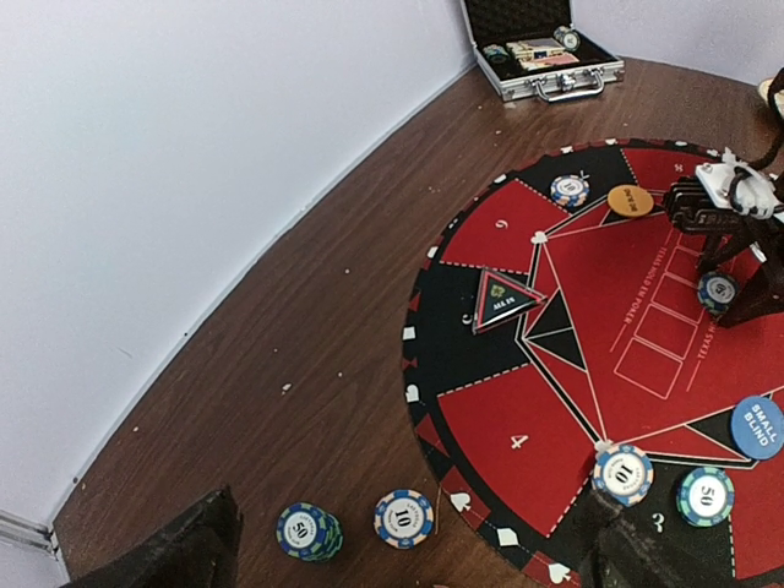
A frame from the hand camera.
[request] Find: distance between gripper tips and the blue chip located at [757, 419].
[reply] The fingertips are 279 mm from the blue chip located at [757, 419].
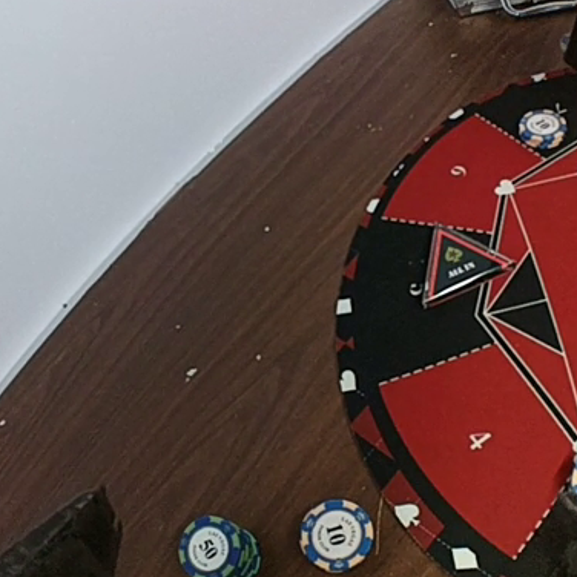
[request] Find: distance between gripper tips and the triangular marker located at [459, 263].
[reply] The fingertips are 280 mm from the triangular marker located at [459, 263].
